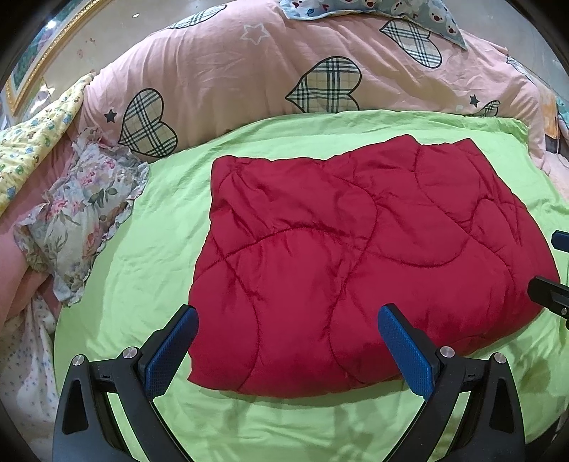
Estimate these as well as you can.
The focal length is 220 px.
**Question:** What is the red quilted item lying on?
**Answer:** It is lying on a light green sheet.

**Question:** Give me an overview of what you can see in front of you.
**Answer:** A dark red quilted item is spread out on a light green sheet. Behind it is bunched pink fabric with plaid hearts and stars, and there are floral fabrics on the left and a patterned blue one at the top. Black gripper fingers with blue inner pads reach in from the bottom and right edges.

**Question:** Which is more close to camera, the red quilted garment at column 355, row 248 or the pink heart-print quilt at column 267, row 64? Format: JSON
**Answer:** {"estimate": "red quilted garment"}

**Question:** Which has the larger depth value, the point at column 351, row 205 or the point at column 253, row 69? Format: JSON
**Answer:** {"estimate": "point at column 253, row 69"}

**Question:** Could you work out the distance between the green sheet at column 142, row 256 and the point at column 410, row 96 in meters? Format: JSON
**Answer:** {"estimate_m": 0.770}

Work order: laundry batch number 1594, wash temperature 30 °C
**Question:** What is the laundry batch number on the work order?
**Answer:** 1594

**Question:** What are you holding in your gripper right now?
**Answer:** Nothing; the gripper fingers are open and empty.

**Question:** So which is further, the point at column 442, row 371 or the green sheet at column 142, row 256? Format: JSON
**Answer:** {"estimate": "green sheet at column 142, row 256"}

